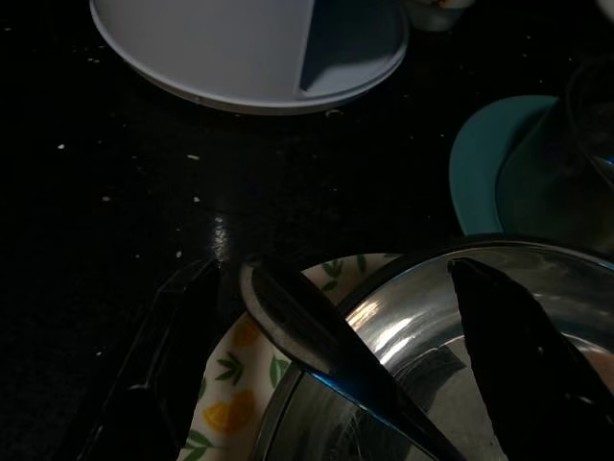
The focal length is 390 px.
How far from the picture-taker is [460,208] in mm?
225

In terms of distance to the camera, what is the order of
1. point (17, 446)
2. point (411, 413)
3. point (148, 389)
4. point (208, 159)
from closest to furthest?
point (148, 389) < point (411, 413) < point (17, 446) < point (208, 159)

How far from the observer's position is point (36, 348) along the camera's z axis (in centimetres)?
16.0

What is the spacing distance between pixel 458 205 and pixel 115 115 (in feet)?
0.690

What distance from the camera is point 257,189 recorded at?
8.75 inches

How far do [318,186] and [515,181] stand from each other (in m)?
0.115

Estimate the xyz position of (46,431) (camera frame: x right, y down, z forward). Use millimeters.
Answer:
(-98, 77, 145)

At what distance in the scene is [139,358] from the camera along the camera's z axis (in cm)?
6.7

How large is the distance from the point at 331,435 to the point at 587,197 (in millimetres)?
158

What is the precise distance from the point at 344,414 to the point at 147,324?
0.091 meters

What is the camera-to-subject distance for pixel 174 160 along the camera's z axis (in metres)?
0.224

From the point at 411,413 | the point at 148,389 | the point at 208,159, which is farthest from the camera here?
the point at 208,159

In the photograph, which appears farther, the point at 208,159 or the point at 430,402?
the point at 208,159

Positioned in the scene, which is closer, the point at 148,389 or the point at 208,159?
the point at 148,389

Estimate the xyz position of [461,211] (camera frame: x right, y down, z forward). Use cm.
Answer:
(8.7, -0.7, 22.4)

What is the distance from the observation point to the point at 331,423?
13.2cm

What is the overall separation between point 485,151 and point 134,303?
0.738 ft

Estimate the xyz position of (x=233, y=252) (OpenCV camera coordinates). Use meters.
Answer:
(-0.039, 0.014, 0.199)

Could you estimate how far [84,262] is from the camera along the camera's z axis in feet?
0.598

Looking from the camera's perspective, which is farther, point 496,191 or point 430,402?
point 496,191

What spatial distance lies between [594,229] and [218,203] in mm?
188

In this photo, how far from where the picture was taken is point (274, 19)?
206 mm

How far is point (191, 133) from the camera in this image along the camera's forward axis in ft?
0.783
